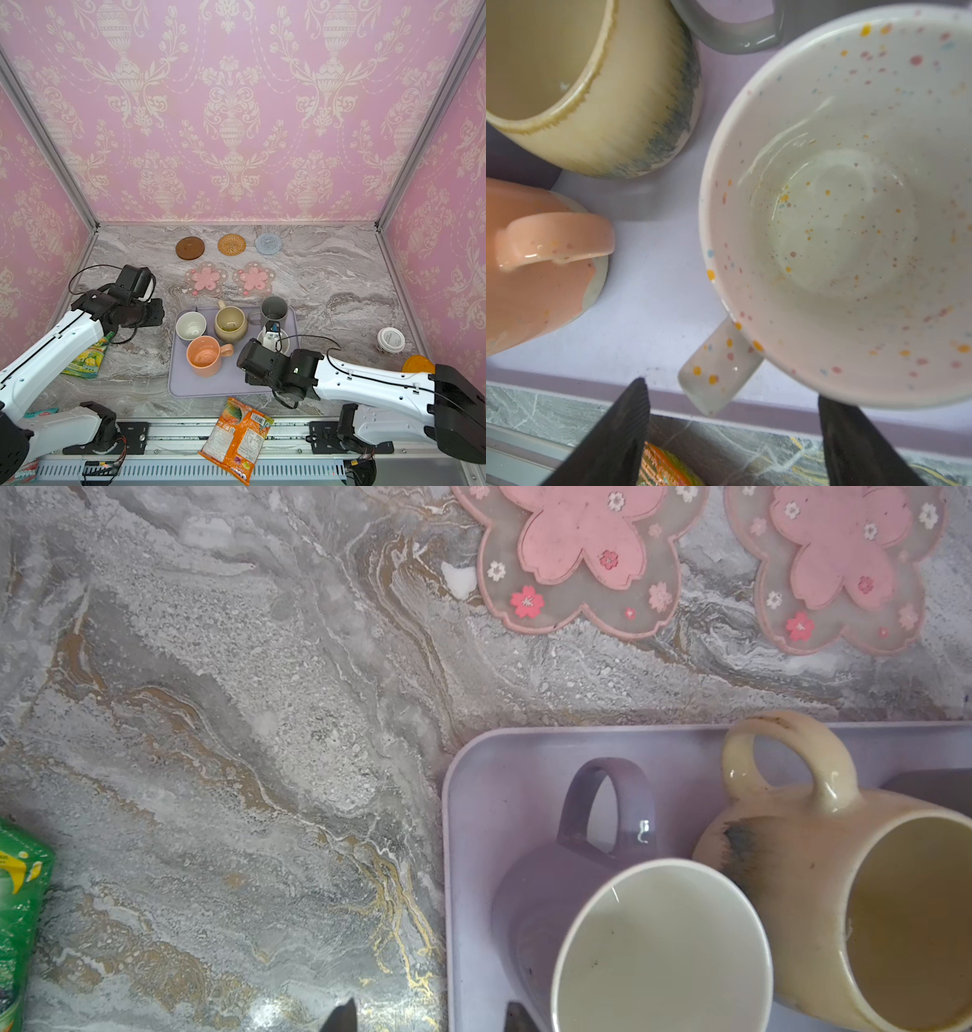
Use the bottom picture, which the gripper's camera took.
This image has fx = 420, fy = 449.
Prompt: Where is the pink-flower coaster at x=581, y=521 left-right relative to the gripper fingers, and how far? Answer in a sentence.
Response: The TCP must translate sideways to align with the pink-flower coaster at x=581, y=521, by 8.8 cm to the right.

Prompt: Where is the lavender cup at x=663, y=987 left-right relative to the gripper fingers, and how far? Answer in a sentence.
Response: The TCP must translate sideways to align with the lavender cup at x=663, y=987, by 10.8 cm to the right.

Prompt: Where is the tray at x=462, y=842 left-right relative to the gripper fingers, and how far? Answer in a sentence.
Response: The TCP must translate sideways to align with the tray at x=462, y=842, by 1.9 cm to the right.

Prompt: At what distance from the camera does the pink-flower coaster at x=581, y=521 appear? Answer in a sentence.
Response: From where the picture was taken, the pink-flower coaster at x=581, y=521 is about 23.4 cm away.

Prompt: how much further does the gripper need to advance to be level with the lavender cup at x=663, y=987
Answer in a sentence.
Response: The axial distance from the jaws to the lavender cup at x=663, y=987 is 6.8 cm.

